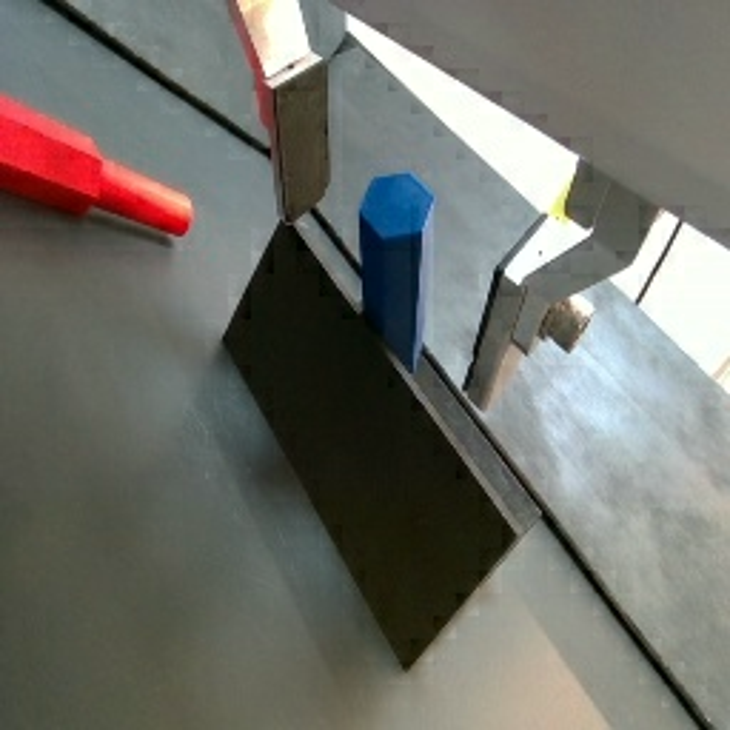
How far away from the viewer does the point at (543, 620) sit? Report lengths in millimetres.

225

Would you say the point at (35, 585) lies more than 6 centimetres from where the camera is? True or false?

True.

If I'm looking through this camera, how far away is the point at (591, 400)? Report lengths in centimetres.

37.4

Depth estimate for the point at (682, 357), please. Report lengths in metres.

0.397

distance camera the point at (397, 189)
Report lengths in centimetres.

13.5

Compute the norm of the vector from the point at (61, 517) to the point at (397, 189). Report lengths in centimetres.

10.7

